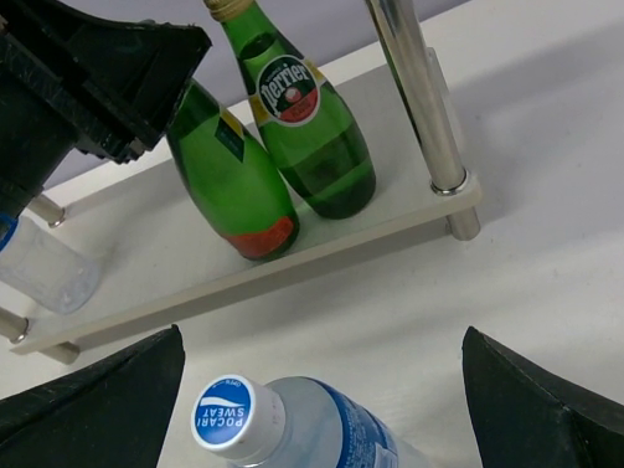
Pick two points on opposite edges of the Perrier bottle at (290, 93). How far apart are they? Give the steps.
Physical size ≈ 5.2 cm
Endpoints: (254, 114), (322, 76)
Size in the image = √((322 - 254)² + (114 - 76)²) = 78 px
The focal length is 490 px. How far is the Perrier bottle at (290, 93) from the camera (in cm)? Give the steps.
Distance from the camera = focal length · physical size / size in the image = 490 · 5.2 / 78 = 32.7 cm
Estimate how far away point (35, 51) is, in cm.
22.4
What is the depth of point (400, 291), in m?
0.416
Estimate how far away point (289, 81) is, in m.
0.305
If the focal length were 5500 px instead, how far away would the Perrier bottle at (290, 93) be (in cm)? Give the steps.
Distance from the camera = focal length · physical size / size in the image = 5500 · 5.2 / 78 = 366.7 cm
